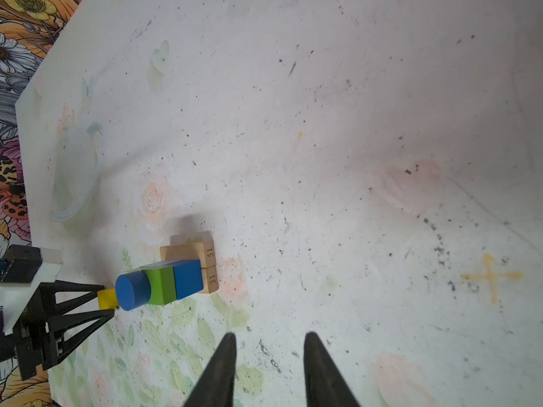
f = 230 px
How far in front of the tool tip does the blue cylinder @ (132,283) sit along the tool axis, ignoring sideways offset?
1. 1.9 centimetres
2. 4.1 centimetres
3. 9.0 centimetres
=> 3
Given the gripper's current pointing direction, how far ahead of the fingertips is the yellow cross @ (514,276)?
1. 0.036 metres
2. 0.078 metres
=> 1
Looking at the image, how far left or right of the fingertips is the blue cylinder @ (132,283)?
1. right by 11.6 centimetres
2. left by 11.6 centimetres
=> 2
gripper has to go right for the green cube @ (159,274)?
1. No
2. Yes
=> 1
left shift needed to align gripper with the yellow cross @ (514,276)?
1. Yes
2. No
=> 2
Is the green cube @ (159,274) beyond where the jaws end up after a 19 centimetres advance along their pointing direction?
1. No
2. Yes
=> 1
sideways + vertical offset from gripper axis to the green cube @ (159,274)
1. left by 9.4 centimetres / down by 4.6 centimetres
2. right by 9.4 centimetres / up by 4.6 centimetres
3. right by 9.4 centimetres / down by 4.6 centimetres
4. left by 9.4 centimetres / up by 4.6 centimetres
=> 1
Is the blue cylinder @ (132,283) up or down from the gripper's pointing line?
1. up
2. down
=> 2
